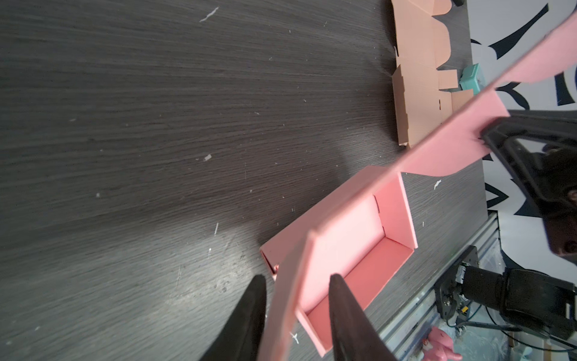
1. For this image, determine the depth of pixel <470, 193>.
49.4 centimeters.
2. Which has the lower depth value, pixel <217, 256> or pixel <425, 187>?
Pixel <217, 256>.
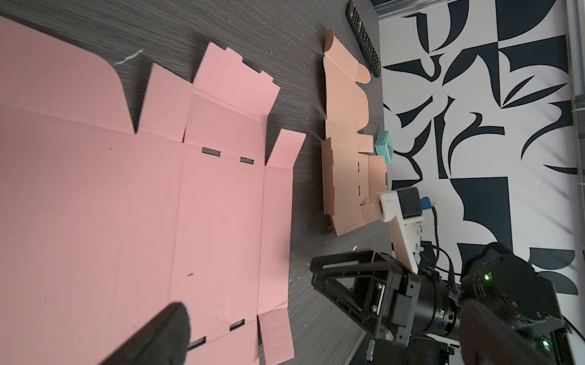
3. For this image, determine the depth of pixel <311, 113>.
40.6 centimeters.
4. Which has the lower depth value, pixel <370, 320> or pixel <4, 344>?
Pixel <4, 344>.
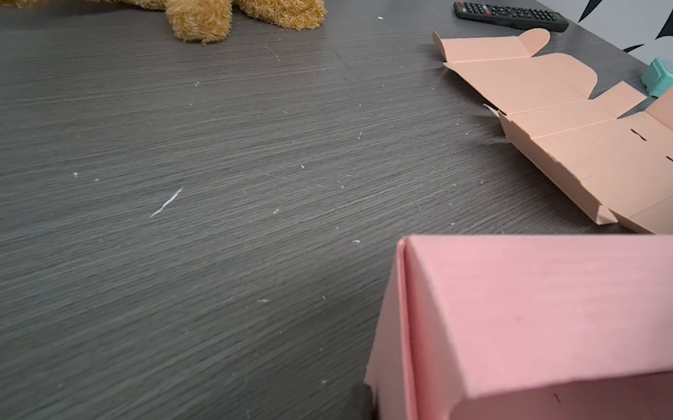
5. For this image, determine the depth of pixel <239, 310>.
17.0 centimeters.
6. Which has the lower depth value, pixel <440, 12> or pixel <370, 310>?
Pixel <370, 310>.
